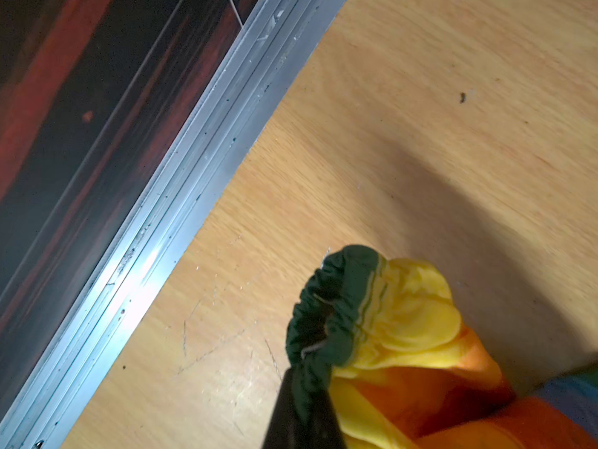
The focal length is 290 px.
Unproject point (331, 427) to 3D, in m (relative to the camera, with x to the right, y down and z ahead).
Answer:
(0.008, 0.045, 0.070)

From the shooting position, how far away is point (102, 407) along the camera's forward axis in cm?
24.7

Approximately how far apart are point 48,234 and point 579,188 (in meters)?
0.394

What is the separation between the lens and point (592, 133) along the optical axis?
217 millimetres

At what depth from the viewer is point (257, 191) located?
0.234 meters

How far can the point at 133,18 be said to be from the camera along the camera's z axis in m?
0.165

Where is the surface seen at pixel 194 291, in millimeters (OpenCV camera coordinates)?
(-87, 52, 237)

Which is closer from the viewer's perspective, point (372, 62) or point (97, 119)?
point (97, 119)

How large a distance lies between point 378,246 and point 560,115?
0.163 meters

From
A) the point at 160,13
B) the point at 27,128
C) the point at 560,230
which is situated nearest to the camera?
the point at 27,128

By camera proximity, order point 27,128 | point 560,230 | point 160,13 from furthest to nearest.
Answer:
point 560,230, point 160,13, point 27,128

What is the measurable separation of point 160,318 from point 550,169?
327 millimetres

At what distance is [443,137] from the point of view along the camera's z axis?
224mm

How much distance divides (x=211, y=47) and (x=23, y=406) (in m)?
0.360

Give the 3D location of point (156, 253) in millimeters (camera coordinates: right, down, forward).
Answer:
(-124, 23, 246)

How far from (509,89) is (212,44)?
0.238m

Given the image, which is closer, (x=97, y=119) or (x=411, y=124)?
(x=97, y=119)

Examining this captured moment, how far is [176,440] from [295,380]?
0.753ft

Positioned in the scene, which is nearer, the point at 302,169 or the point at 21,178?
the point at 21,178

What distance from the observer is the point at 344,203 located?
0.228 meters

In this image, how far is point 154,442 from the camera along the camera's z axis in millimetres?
244

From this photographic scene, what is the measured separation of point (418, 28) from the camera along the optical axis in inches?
8.85

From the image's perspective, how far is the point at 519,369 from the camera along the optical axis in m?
0.222
